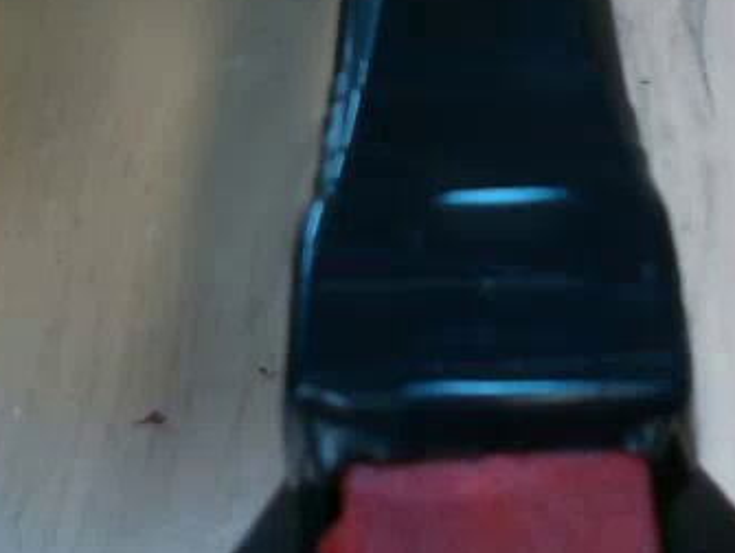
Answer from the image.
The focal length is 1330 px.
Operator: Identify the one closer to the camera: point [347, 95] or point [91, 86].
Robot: Between point [347, 95] and point [91, 86], the one closer to the camera is point [347, 95].
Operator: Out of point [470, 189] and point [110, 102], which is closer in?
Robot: Looking at point [470, 189] and point [110, 102], the camera sits closer to point [470, 189].
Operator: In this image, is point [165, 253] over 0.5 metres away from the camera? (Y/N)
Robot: N
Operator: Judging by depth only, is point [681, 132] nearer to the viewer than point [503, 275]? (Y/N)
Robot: N
